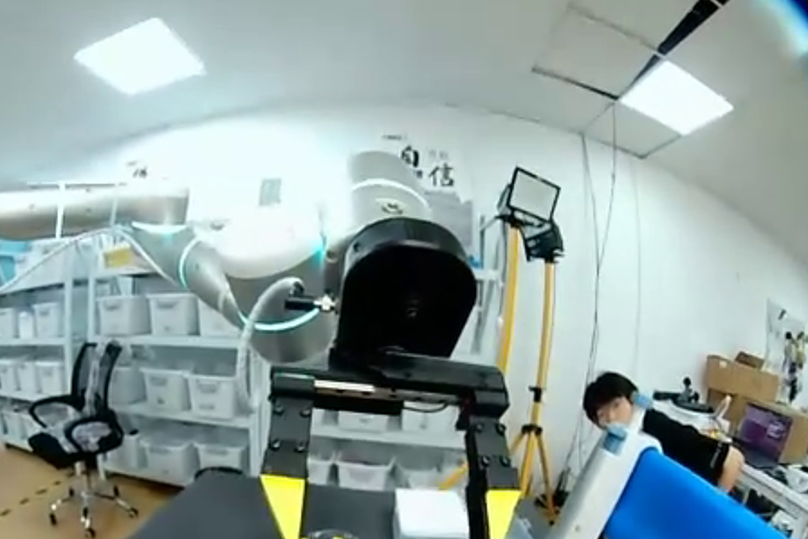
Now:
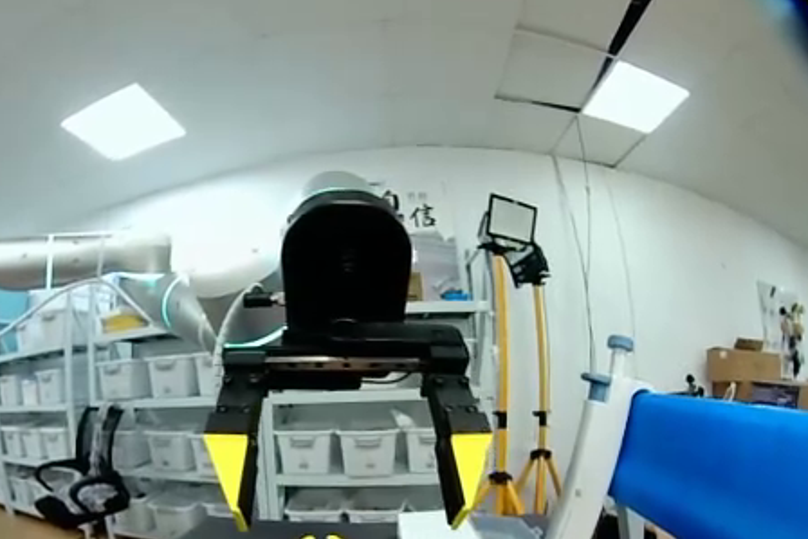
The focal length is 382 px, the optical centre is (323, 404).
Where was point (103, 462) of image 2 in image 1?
[99, 400]
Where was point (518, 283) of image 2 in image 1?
[530, 257]
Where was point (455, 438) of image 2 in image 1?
[490, 494]
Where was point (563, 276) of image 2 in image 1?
[576, 257]
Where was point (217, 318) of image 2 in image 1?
[245, 298]
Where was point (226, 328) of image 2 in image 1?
[256, 313]
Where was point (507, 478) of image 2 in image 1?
hidden
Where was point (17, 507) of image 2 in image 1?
[8, 441]
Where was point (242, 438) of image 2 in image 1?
[299, 481]
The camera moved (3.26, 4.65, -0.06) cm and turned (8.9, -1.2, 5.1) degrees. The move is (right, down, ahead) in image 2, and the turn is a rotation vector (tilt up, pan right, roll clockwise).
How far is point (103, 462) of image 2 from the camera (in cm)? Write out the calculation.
Same point in image 1: (99, 400)
Lens distortion: too large to triangulate
Depth by eye: about 169.2 cm
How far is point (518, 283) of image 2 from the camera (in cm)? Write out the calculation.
Same point in image 1: (530, 257)
Lens distortion: too large to triangulate
Depth by eye: about 185.7 cm
